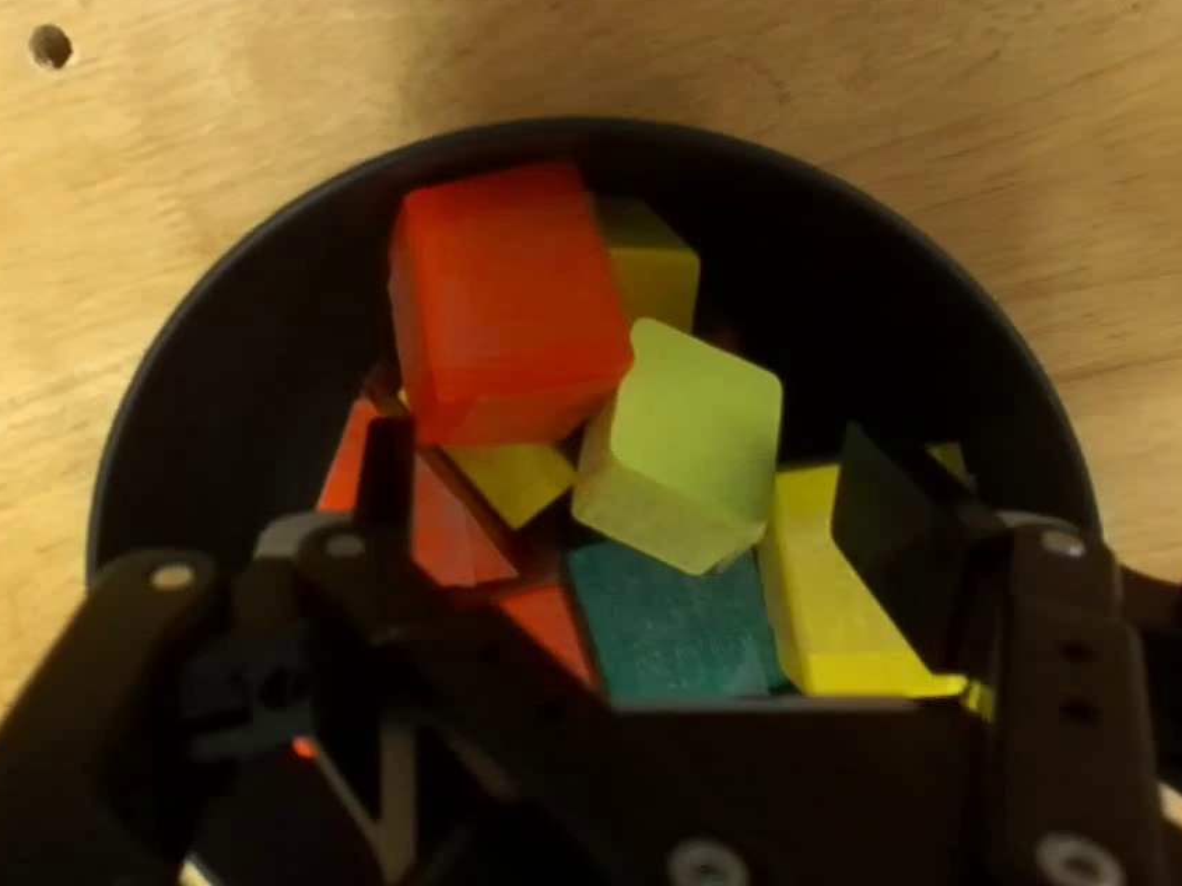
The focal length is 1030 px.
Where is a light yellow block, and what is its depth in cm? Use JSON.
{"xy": [693, 438], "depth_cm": 17.4}
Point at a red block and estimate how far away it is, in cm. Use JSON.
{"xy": [515, 300], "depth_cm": 16.9}
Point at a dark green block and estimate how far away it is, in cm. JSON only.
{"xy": [679, 622], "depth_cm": 20.8}
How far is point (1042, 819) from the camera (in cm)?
7.2
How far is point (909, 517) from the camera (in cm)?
14.1
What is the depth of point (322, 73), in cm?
22.3
